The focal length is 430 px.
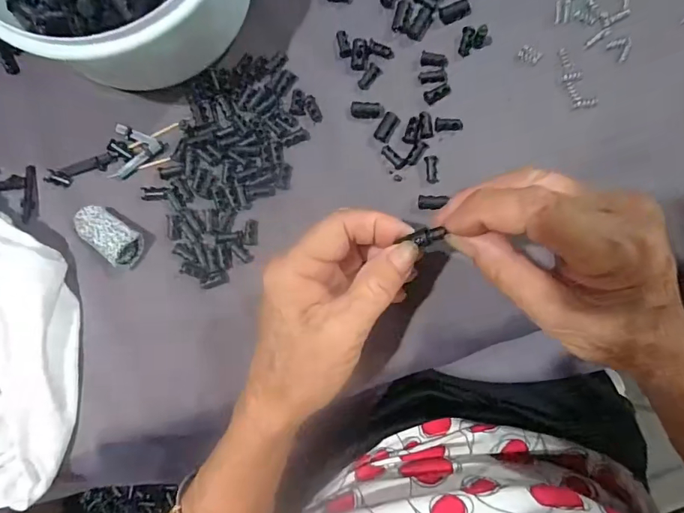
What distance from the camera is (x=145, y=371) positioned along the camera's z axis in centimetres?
28.5

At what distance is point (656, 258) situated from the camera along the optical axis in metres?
0.160

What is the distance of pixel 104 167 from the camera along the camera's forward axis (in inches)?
11.51

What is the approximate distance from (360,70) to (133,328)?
22.7cm

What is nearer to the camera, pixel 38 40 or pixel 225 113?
pixel 38 40

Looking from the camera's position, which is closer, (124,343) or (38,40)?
(38,40)

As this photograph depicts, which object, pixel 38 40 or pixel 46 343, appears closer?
pixel 38 40

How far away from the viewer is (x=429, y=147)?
0.926 feet

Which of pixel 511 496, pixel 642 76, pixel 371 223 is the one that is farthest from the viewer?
pixel 642 76

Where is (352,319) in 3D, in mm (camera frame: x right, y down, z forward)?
(5, 30, 205)

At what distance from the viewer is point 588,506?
23.9cm

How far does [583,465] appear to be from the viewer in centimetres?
30.7

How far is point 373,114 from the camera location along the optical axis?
283mm

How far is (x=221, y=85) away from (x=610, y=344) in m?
0.268

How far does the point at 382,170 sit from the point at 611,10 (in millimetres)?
176

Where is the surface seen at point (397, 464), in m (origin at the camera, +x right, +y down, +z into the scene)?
(0.040, 0.149, 0.310)

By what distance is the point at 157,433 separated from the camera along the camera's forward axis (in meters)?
0.282

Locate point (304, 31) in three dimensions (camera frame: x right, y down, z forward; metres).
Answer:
(-0.025, -0.150, 0.289)

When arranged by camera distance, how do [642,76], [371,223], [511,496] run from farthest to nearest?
[642,76] > [511,496] > [371,223]

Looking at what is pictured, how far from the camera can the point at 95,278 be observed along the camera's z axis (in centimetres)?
28.6

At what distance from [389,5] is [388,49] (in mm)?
30

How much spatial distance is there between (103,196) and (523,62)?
0.958 feet

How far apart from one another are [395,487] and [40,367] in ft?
0.780
